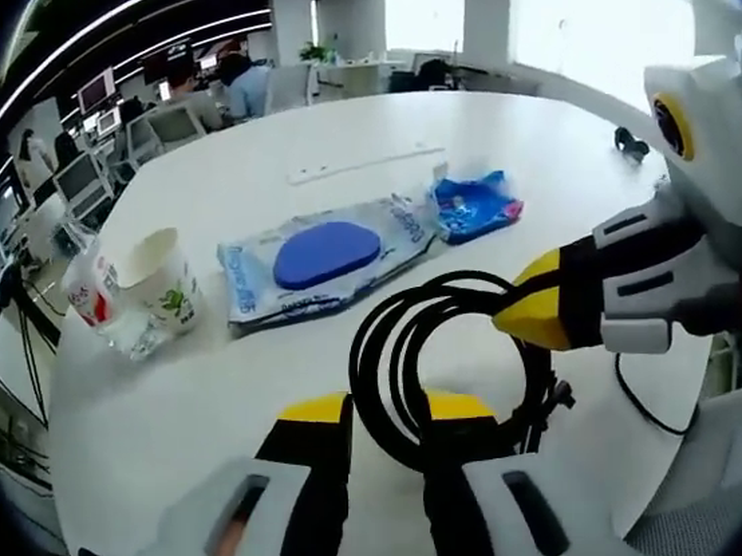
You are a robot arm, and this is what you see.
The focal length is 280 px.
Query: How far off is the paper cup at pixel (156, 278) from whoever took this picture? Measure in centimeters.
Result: ~17.6 centimetres
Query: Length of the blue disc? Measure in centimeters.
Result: ~11.0 centimetres
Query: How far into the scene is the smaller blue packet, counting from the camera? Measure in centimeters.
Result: ~32.8 centimetres
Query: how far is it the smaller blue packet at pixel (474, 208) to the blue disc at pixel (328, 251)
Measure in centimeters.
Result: ~18.4 centimetres
